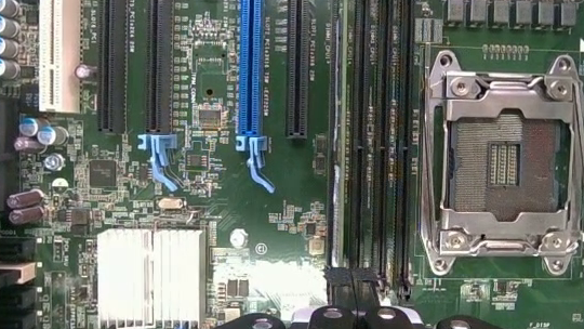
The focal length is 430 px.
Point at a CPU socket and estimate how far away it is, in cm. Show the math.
Pixel: (505, 184)
Edge pixels: (506, 255), (511, 73)
Span in the image = √((511 - 506)² + (255 - 73)²) = 182 px
Physical span ≈ 8.3 cm
Distance = focal length × physical span / span in the image = 430 × 8.3 / 182 = 19.6 cm
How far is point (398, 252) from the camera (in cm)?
19.5
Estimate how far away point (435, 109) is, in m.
0.193
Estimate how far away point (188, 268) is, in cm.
18.5
